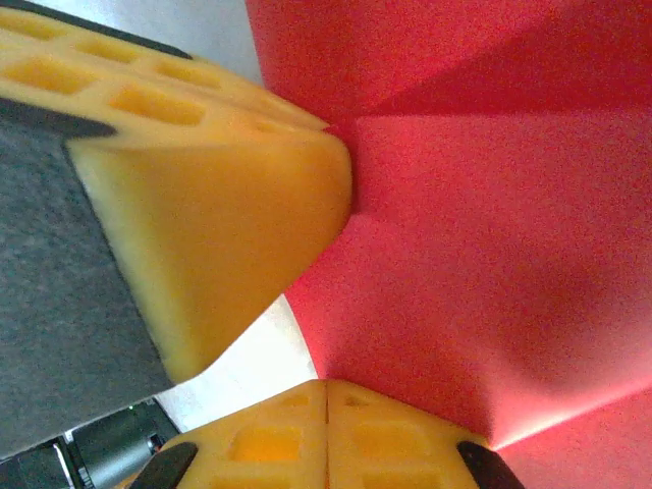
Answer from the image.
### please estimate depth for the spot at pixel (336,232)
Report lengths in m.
0.069 metres or so.

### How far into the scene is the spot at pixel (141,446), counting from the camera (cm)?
35.7 centimetres or so.

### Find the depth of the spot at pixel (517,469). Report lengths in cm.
Roughly 6.2 centimetres from the viewpoint.

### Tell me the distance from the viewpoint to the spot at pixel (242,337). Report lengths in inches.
I'd estimate 5.3 inches.

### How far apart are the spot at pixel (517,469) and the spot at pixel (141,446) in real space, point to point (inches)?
Best guess: 15.0 inches.

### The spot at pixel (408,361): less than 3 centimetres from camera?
No.

